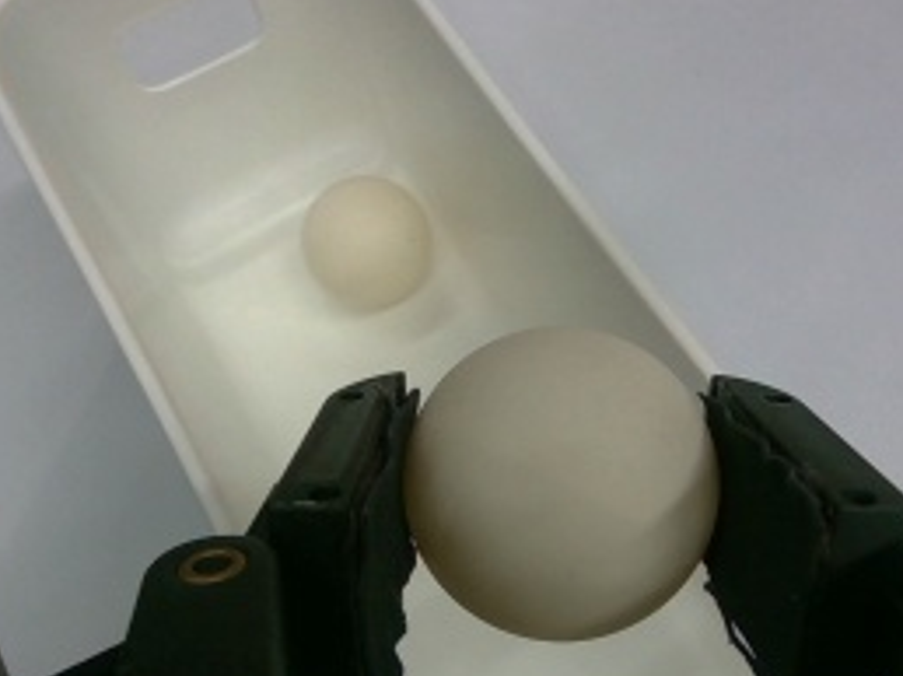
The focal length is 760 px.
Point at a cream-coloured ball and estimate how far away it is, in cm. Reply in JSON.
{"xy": [561, 464], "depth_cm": 8.6}
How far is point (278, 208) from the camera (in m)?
0.27
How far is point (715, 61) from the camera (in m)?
0.28
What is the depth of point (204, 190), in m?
0.26
